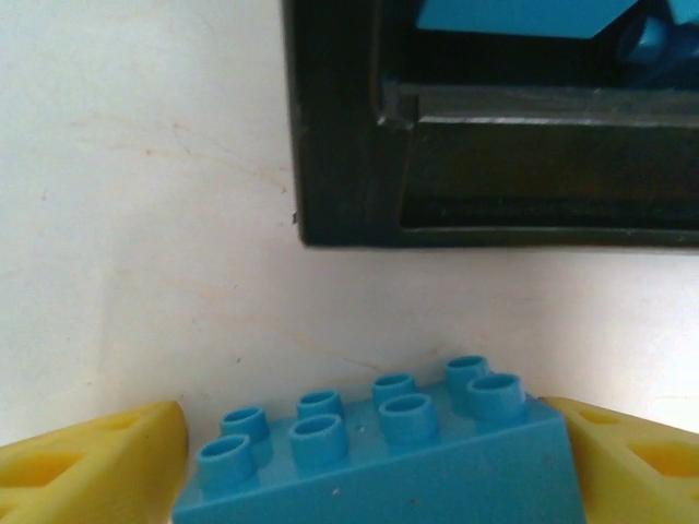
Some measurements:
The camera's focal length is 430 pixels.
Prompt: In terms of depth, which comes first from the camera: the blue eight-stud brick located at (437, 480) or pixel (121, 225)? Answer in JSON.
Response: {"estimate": "blue eight-stud brick located at (437, 480)"}

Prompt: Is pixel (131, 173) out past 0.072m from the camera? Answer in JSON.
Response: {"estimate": true}

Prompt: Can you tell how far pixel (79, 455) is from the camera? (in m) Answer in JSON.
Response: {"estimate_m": 0.071}

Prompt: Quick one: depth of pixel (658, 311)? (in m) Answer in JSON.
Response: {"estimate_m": 0.102}

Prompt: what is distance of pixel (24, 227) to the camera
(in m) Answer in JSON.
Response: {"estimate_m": 0.094}

